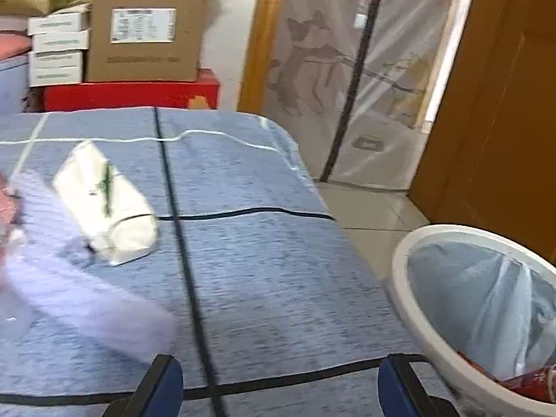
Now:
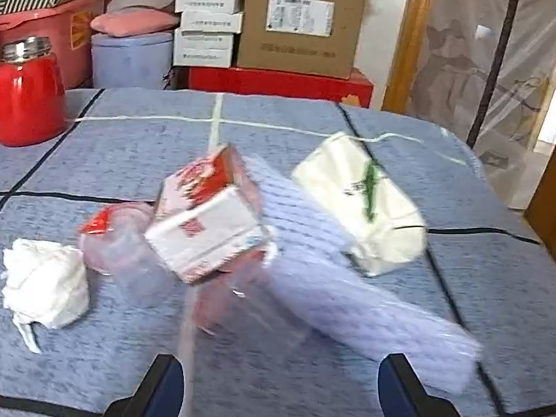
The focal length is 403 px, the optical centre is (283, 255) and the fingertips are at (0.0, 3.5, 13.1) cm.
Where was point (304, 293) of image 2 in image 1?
[28, 284]
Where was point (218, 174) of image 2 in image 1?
out of view
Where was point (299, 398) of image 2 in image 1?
[21, 370]
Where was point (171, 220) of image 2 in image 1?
out of view
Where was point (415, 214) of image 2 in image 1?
[143, 204]
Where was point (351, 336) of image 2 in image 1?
[63, 318]
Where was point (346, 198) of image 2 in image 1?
[90, 197]
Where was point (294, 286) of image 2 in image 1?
[21, 279]
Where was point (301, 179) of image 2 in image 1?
[58, 187]
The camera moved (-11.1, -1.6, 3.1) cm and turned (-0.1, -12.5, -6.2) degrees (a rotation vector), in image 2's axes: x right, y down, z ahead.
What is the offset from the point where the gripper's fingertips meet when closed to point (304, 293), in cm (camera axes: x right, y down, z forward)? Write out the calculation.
Match in image 1: (28, 284)
Lens distortion: too large to triangulate
Depth by eye ~ 19.5 cm
Right of the camera = (x - centre x) * depth / focal length = (304 - 283) * 19.5 / 403 = 1.0 cm
Down from the camera = (y - centre y) * depth / focal length = (293 - 255) * 19.5 / 403 = 1.8 cm
From the fingertips = (right, down, depth) - fingertips = (1.0, 1.8, 19.5) - (0.0, 3.5, 13.1) = (1.0, -1.7, 6.4) cm
Between the fingers? no
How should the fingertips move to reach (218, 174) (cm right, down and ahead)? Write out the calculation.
Match in image 1: out of view, so can't triangulate
Depth by eye ~ 19.9 cm
Right of the camera = (x - centre x) * depth / focal length = (218 - 283) * 19.9 / 403 = -3.2 cm
Down from the camera = (y - centre y) * depth / focal length = (174 - 255) * 19.9 / 403 = -4.0 cm
From the fingertips = (right, down, depth) - fingertips = (-3.2, -4.0, 19.9) - (0.0, 3.5, 13.1) = (-3.2, -7.5, 6.8) cm
Between the fingers? no
